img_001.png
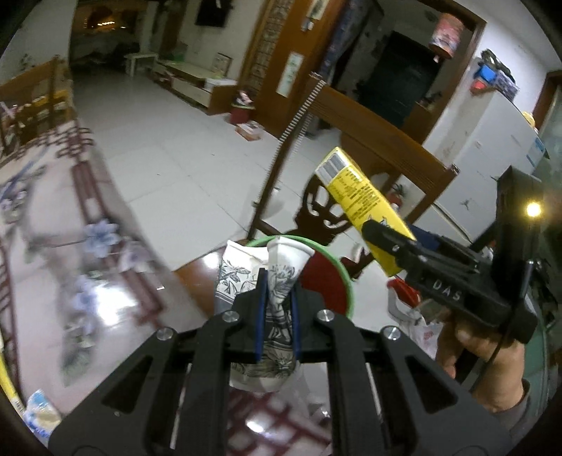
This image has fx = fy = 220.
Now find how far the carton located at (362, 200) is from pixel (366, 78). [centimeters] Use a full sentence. Taking depth into account, pixel (366, 78) and the carton located at (362, 200) are 368cm apart.
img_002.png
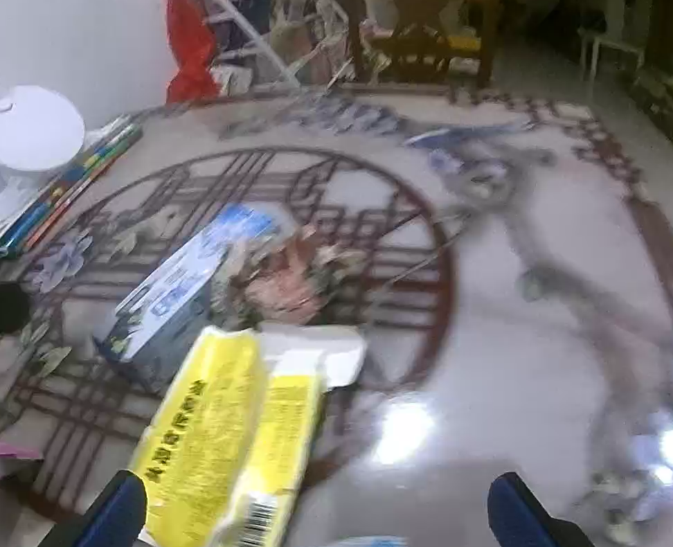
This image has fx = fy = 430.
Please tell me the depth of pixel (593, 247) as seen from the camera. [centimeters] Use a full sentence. The picture puts pixel (593, 247) at a depth of 31cm.
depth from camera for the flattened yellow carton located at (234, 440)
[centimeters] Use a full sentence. From the lens, the flattened yellow carton located at (234, 440) is about 17cm away.
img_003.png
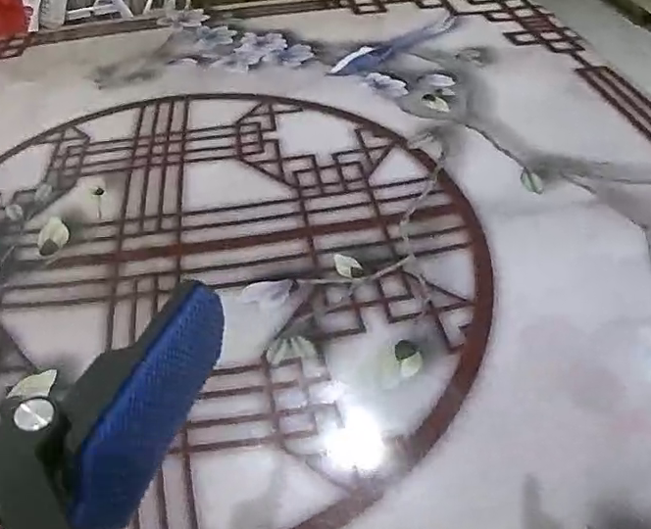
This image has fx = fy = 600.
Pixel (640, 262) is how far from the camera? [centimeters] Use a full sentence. From the viewpoint of this photo, pixel (640, 262) is 34cm away.
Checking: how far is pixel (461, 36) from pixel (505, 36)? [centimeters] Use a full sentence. A string stretched from pixel (461, 36) to pixel (505, 36) would measure 5cm.
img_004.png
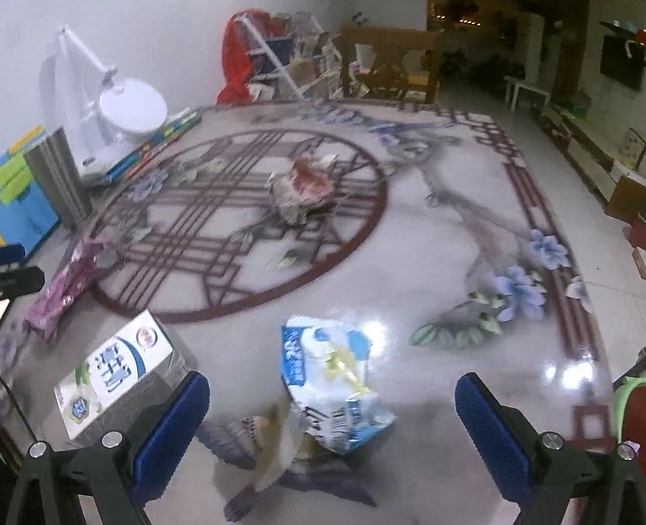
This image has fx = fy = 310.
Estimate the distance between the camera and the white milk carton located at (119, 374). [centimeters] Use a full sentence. Along the camera's viewing axis, the white milk carton located at (119, 374) is 16cm out.
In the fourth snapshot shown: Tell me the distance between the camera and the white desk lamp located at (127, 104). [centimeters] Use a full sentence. The white desk lamp located at (127, 104) sits 45cm from the camera.
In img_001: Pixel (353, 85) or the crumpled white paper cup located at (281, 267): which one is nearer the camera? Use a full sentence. In the comparison between pixel (353, 85) and the crumpled white paper cup located at (281, 267), the closer to the camera is the crumpled white paper cup located at (281, 267).
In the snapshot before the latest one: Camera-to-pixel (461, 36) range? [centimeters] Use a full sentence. From where the picture was taken, pixel (461, 36) is about 61cm away.
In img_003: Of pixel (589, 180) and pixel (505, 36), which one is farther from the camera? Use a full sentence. When pixel (505, 36) and pixel (589, 180) are compared by camera distance, the farther is pixel (505, 36).
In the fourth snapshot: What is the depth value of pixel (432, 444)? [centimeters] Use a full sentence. The depth of pixel (432, 444) is 16cm.
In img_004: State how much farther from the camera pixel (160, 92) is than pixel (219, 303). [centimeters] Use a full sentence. The range offset of pixel (160, 92) beyond pixel (219, 303) is 47cm.
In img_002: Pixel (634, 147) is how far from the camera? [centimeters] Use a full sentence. The estimated depth of pixel (634, 147) from the camera is 211cm.
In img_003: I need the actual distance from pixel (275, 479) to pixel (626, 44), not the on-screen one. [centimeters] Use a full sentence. Pixel (275, 479) and pixel (626, 44) are 260cm apart.
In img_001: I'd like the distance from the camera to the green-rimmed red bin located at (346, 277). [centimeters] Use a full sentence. The range from the camera to the green-rimmed red bin located at (346, 277) is 41cm.
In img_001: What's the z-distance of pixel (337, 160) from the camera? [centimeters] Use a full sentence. The camera's distance to pixel (337, 160) comes out to 20cm.
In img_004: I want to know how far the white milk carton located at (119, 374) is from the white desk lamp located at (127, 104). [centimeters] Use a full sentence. The vector from the white milk carton located at (119, 374) to the white desk lamp located at (127, 104) has a length of 54cm.
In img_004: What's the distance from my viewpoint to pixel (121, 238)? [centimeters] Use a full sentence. From the look of it, pixel (121, 238) is 34cm from the camera.
